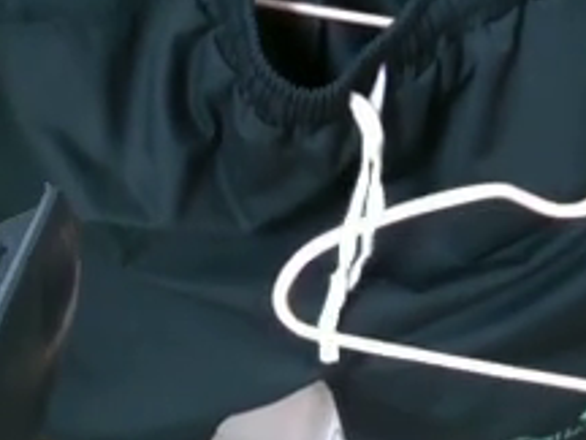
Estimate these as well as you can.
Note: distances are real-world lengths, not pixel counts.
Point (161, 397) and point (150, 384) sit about 1.8 cm from each other.
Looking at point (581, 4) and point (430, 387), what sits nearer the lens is point (581, 4).
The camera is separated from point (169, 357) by 62.9 cm.
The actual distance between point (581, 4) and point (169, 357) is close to 36.3 cm.
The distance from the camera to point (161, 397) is 66.4 cm.
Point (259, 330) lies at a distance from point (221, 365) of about 5.1 cm.
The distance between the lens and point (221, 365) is 62.6 cm.
